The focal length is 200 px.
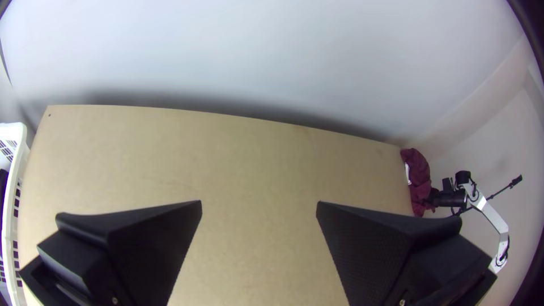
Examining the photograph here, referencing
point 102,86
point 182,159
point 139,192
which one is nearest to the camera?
point 139,192

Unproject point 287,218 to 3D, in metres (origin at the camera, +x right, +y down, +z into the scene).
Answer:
(0.051, 0.108, 0.329)

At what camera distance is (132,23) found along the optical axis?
0.255m

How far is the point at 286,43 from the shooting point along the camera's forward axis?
0.365 meters

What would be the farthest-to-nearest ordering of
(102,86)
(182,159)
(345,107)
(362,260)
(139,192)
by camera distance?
1. (345,107)
2. (102,86)
3. (182,159)
4. (139,192)
5. (362,260)

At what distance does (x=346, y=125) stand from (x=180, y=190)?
0.629m

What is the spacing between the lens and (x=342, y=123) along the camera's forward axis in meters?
0.670

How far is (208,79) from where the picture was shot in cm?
43.1

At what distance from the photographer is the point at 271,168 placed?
1.202ft

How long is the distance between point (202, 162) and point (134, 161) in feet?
0.389

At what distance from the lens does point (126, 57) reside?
32.0 centimetres

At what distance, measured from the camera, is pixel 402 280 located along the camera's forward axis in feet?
0.126

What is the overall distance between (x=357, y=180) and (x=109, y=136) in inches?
21.64

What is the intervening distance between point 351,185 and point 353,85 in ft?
0.935

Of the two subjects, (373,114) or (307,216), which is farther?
(373,114)

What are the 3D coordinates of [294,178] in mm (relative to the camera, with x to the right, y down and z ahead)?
(71, 42, 375)

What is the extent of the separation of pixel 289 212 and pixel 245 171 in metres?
0.108

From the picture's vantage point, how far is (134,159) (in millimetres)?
275

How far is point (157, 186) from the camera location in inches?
10.72

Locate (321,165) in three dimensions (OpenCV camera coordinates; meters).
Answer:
(0.140, 0.019, 0.419)

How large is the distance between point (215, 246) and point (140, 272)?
0.236 meters

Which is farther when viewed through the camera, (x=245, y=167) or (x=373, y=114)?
(x=373, y=114)
